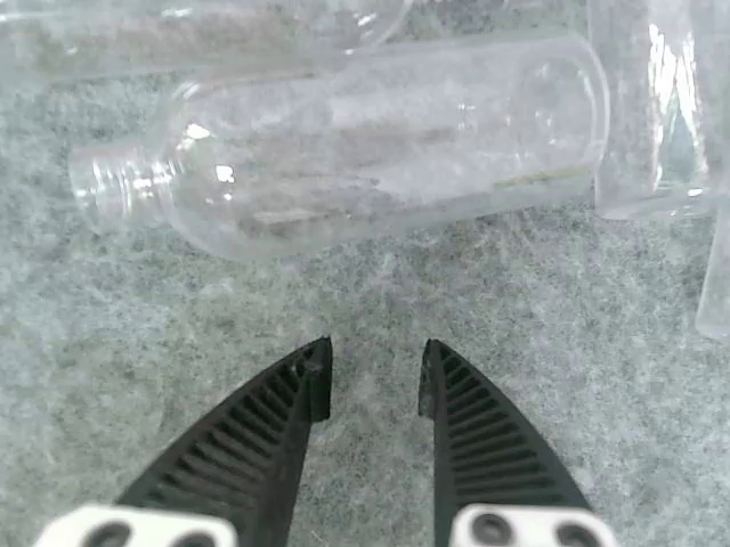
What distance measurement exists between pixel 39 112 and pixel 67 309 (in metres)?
0.05

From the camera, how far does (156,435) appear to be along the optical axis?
126 mm

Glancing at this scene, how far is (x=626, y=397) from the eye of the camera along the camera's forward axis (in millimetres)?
149

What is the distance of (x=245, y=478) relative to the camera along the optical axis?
3.40 inches

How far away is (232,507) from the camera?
0.08 meters

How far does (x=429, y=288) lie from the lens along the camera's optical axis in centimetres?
14.0

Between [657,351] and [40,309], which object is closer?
[40,309]

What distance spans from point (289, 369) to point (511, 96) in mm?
95

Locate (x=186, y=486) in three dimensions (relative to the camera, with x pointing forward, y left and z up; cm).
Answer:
(8.4, 3.0, -3.4)

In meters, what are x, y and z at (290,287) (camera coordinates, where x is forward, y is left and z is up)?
(0.134, 0.022, -0.003)

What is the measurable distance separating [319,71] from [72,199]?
0.07 meters

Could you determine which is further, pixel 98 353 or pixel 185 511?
pixel 98 353

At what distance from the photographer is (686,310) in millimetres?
154

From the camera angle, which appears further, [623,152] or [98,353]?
[623,152]

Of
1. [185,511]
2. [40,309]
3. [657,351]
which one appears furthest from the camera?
[657,351]

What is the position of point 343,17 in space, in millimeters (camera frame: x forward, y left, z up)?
(141, 8, 70)

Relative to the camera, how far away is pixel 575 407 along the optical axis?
146 millimetres

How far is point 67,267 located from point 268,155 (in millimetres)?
55

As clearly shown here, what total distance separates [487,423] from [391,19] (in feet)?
0.36

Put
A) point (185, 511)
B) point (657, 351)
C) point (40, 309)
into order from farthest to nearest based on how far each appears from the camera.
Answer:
point (657, 351) → point (40, 309) → point (185, 511)

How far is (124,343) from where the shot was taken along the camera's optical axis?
12.6 centimetres

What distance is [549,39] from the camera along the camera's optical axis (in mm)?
148
